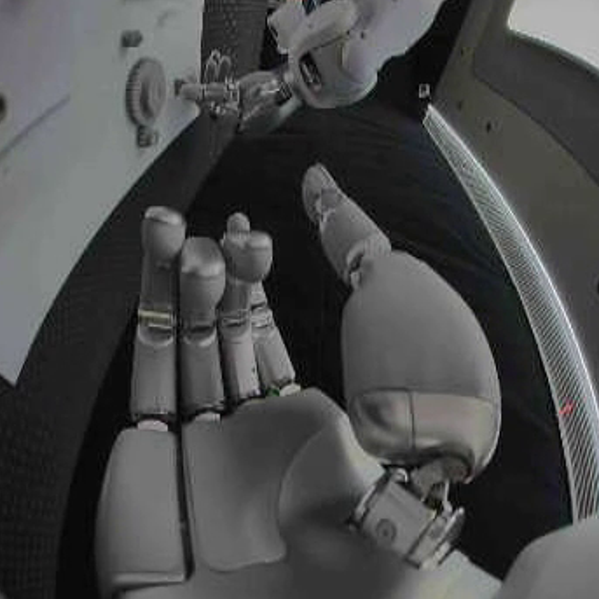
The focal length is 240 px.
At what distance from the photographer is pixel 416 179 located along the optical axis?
162.1 cm

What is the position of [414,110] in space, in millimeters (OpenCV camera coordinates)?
(1487, -1876, 2351)

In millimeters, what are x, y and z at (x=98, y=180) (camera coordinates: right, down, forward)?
(-193, -83, 162)

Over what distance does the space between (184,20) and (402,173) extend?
1.756 m

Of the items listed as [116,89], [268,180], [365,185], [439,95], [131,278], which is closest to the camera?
[116,89]

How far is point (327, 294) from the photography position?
0.888 metres

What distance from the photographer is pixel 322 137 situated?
1.508 m

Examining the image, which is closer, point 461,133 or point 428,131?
point 461,133

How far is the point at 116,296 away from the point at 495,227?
2.254m

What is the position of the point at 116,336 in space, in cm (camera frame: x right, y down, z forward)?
(-24.4, 4.8, 25.9)

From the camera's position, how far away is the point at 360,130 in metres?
1.777

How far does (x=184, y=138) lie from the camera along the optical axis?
315mm

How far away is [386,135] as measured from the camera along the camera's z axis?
189.7cm

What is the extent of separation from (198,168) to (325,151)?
123.2 cm

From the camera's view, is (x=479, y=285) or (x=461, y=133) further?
(x=461, y=133)

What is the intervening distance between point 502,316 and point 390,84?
8.168ft

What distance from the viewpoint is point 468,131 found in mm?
1731

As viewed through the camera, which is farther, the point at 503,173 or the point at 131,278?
the point at 503,173

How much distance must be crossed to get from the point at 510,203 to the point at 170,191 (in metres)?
2.097

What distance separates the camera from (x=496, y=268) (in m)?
1.362

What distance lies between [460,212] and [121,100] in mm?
2114

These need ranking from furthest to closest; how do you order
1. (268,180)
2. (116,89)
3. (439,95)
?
(439,95), (268,180), (116,89)

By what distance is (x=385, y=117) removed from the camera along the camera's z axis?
7.066 feet
